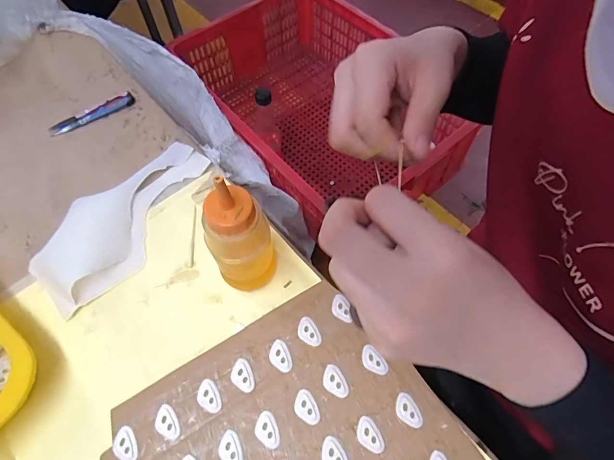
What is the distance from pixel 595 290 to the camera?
0.791 feet

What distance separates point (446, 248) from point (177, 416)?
0.247 m

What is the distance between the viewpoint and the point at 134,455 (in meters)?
0.283

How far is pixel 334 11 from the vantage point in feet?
3.017

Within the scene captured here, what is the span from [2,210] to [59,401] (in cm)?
20.9

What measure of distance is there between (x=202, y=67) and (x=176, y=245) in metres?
0.679

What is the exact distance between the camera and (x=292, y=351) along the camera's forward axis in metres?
0.320

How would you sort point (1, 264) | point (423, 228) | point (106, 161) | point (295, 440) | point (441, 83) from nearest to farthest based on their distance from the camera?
1. point (423, 228)
2. point (441, 83)
3. point (295, 440)
4. point (1, 264)
5. point (106, 161)

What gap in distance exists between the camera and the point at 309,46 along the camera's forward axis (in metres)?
1.056

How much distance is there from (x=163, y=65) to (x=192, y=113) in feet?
0.284

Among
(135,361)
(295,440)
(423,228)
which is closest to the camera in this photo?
(423,228)

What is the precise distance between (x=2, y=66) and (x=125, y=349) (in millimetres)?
415

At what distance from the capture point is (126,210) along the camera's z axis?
1.263ft

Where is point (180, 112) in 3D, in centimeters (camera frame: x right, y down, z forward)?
(-22.2, -20.6, 67.7)

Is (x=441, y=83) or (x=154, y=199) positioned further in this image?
(x=154, y=199)

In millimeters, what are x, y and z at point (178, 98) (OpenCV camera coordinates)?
(-221, -225, 663)

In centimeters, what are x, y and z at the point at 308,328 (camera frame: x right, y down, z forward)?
(0.1, 8.3, 32.7)

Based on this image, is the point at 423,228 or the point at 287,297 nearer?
the point at 423,228

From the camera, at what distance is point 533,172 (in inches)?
11.16

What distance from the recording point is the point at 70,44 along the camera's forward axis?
0.506 meters

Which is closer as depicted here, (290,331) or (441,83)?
(441,83)

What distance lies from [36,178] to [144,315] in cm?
20.1

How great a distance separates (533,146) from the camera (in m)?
0.274
